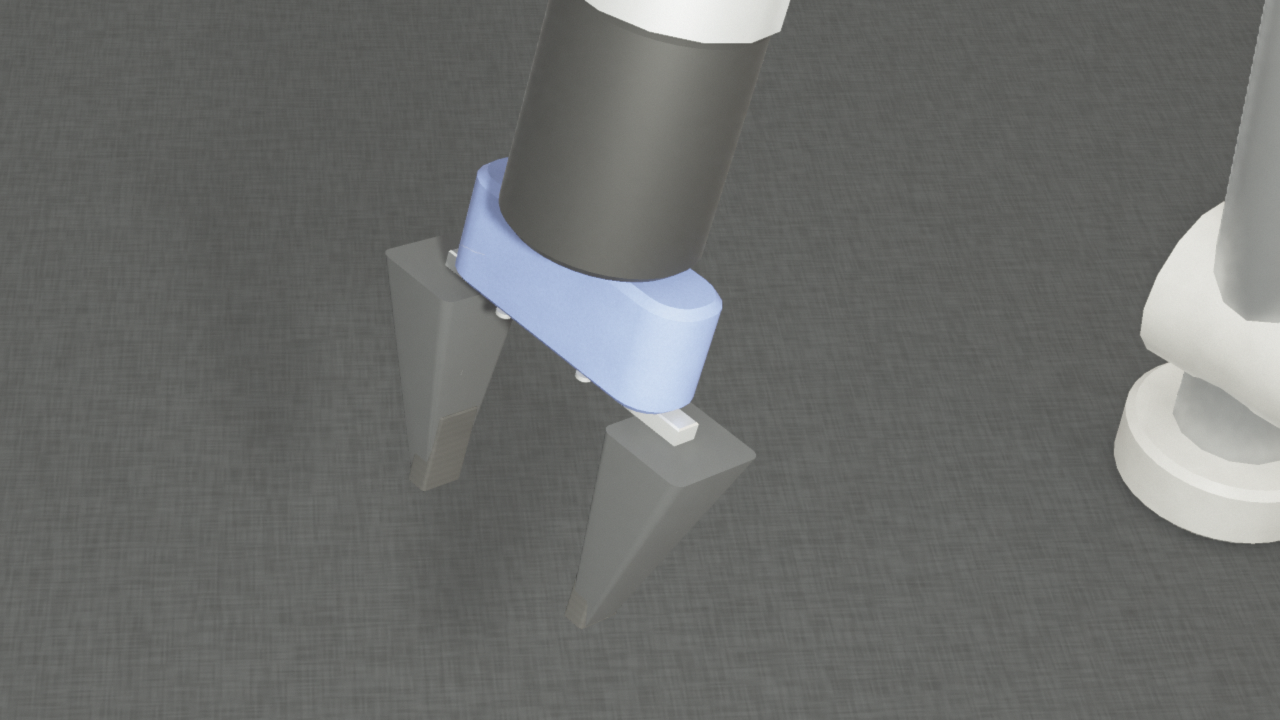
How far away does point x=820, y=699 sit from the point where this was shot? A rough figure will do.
103 cm
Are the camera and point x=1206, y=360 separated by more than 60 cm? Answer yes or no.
yes
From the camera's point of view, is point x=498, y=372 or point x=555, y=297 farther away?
point x=498, y=372
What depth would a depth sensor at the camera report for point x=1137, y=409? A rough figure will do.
115 cm
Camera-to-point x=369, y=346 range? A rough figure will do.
119 cm
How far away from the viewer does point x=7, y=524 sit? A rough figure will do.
107 cm
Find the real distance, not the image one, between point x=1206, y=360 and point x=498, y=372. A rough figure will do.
35 cm
